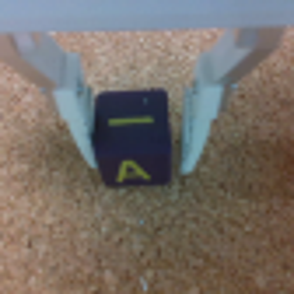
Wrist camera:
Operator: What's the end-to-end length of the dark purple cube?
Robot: Maybe 4.4 cm.
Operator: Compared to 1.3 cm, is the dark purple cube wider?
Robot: yep
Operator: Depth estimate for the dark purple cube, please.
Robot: Looks like 16.5 cm.
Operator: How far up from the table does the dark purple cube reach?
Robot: Its top is 3.7 cm up.
